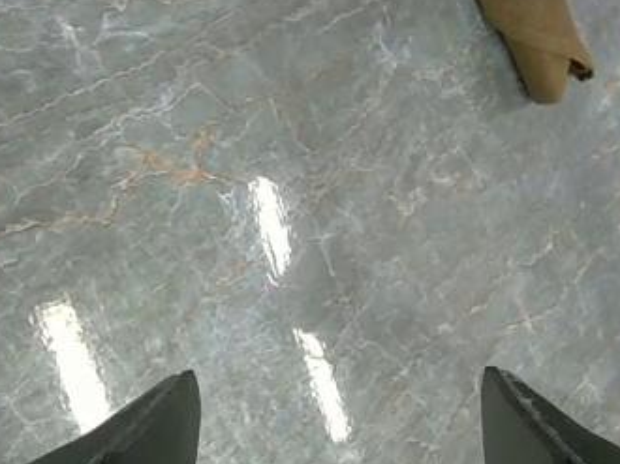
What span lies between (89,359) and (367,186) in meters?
0.18

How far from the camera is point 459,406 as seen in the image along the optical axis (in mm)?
455

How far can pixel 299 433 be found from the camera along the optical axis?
38.2 cm

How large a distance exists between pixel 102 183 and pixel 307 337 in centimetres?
13.2

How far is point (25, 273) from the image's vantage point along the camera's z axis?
0.31 metres

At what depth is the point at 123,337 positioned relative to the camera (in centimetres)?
33.1

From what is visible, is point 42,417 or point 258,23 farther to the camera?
point 258,23

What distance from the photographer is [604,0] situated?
0.59 m

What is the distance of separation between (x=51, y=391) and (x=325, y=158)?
0.614ft

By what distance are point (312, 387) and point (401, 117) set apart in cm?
17.0

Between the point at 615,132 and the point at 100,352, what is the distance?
0.45m

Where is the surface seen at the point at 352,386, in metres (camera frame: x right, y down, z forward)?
(0.024, 0.086, 0.406)

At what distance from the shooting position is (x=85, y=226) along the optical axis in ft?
1.07

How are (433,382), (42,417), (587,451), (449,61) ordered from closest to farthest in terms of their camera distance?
1. (587,451)
2. (42,417)
3. (433,382)
4. (449,61)

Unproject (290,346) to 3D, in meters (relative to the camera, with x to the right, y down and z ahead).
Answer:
(-0.010, 0.060, 0.384)

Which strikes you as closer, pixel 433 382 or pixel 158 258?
pixel 158 258

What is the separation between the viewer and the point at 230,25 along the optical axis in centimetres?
37.9

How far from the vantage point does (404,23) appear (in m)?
0.46

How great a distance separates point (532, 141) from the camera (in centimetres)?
52.2

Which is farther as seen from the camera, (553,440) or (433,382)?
(433,382)

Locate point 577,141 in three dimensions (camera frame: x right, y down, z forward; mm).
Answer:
(203, -68, 555)

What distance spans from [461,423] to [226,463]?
6.67 inches

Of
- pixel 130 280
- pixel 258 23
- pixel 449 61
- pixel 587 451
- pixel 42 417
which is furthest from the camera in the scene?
pixel 449 61
